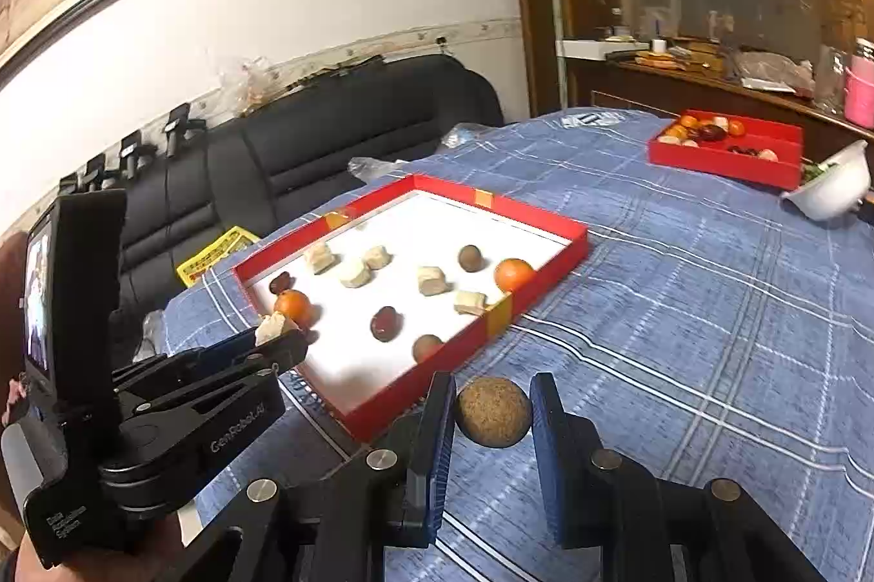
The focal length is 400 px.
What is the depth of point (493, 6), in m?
1.388
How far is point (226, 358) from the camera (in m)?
0.181
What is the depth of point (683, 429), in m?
0.207
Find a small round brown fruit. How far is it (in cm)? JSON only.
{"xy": [493, 411], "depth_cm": 10.2}
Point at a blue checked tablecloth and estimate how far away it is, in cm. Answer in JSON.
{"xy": [721, 334], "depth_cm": 26.1}
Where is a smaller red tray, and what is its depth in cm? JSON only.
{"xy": [727, 157], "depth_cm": 44.3}
